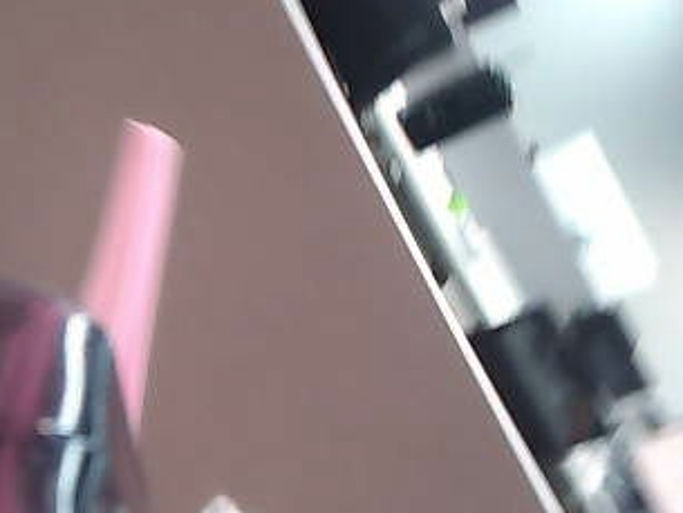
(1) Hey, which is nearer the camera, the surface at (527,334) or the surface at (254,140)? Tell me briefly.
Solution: The surface at (254,140), it seems.
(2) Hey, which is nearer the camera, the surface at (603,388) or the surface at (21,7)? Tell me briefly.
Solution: The surface at (21,7), it seems.
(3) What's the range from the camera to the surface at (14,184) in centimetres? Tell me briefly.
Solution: I'd say 57.0 centimetres.
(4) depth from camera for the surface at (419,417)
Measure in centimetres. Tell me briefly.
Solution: I'd say 57.5 centimetres.
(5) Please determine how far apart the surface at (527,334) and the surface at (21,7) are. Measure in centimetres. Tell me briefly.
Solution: Looks like 290.6 centimetres.
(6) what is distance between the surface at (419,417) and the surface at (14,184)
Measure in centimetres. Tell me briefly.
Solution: Roughly 26.4 centimetres.
